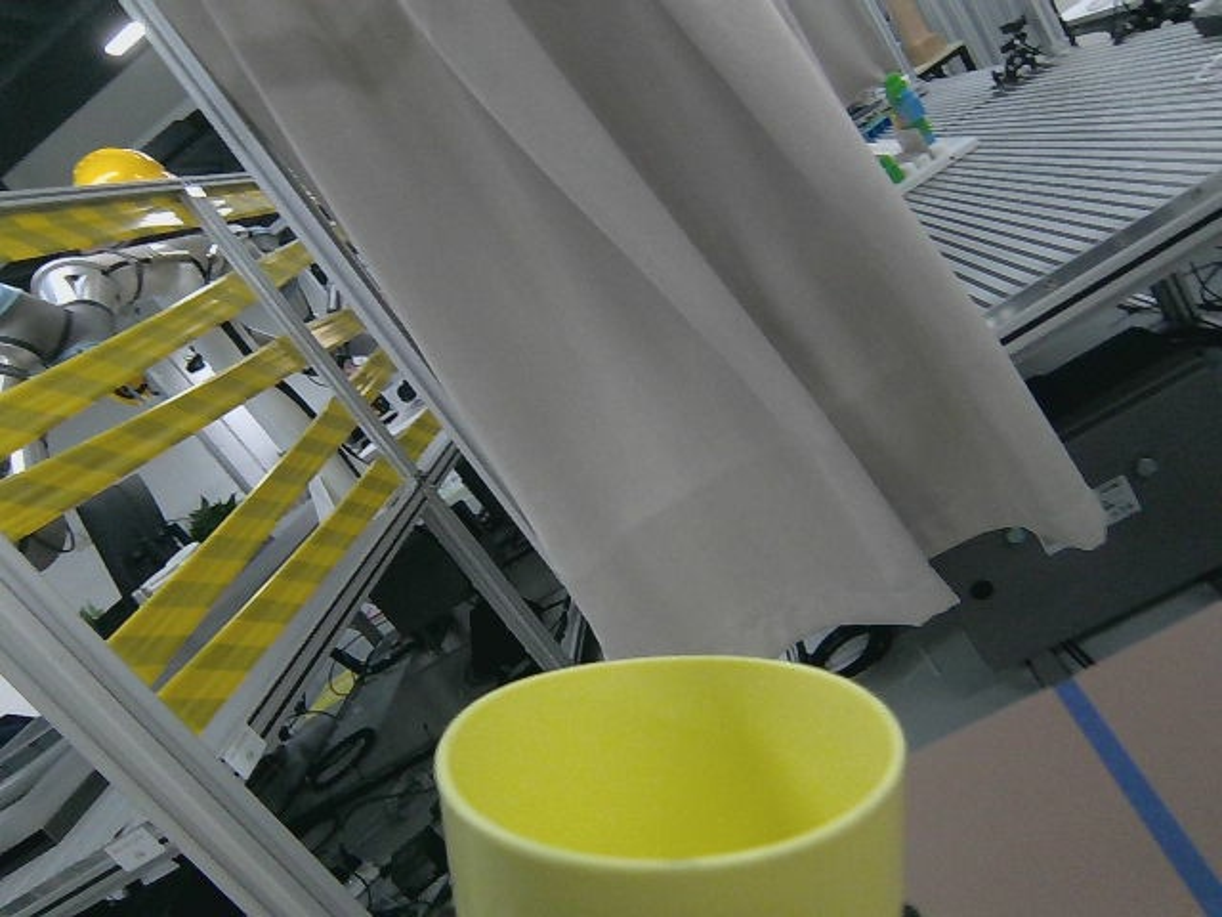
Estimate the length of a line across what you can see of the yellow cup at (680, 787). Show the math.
Real span ≈ 6.5 cm
Edge pixels: (440, 787), (902, 787)
Apparent span = 902 - 440 = 462 px
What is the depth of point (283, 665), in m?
1.49
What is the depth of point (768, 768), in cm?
15.5
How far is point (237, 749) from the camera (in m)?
1.31
